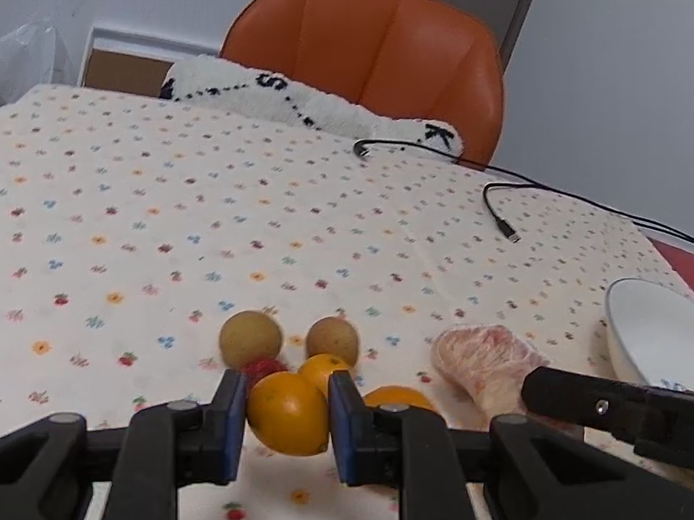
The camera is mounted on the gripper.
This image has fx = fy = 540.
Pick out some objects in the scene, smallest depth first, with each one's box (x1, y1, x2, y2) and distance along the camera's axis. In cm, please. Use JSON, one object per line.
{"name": "red round fruit", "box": [240, 358, 289, 393], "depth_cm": 20.7}
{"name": "brown round fruit", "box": [219, 311, 283, 370], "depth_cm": 21.9}
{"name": "brown round fruit", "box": [305, 316, 360, 367], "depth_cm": 23.3}
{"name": "white fluffy blanket", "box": [160, 56, 463, 155], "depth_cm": 77.6}

